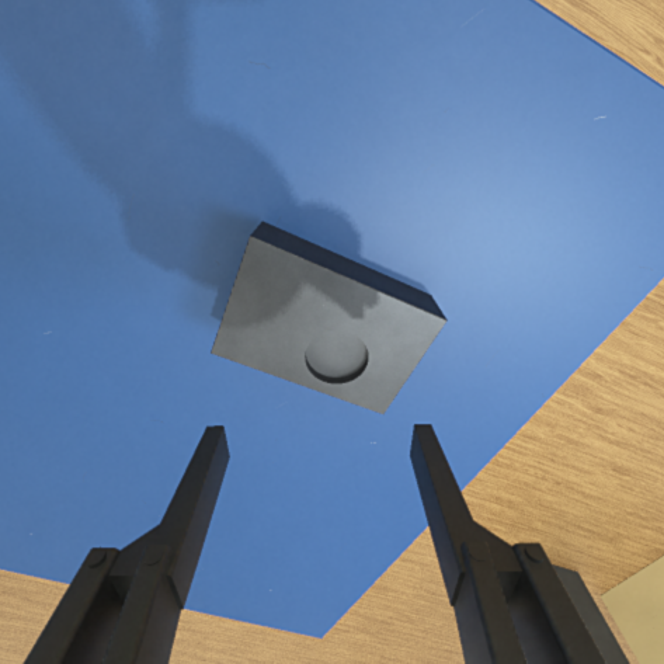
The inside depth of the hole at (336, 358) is 0.7 cm.
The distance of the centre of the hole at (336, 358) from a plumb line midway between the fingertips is 2.1 cm.
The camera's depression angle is 61 degrees.
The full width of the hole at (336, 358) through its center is 4.2 cm.
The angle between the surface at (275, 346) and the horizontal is 0 degrees.
